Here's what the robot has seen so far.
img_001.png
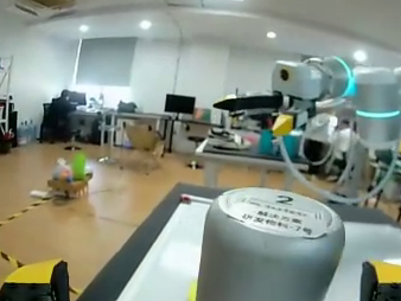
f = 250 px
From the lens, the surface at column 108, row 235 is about 1.78 m away.
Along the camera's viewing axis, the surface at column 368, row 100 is 0.42 m out.
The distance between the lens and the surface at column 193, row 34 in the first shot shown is 4.75 m.
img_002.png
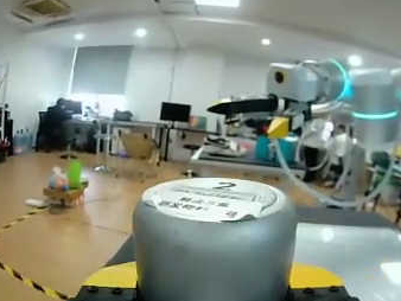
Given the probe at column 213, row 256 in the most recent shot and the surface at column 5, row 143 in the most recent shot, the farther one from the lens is the surface at column 5, row 143 in the most recent shot.
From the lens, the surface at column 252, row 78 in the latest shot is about 5.03 m away.
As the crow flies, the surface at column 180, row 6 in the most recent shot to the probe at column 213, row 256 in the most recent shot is 3.93 m.
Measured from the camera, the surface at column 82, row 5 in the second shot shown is 3.17 m away.
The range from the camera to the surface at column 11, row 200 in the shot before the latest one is 1.94 m.
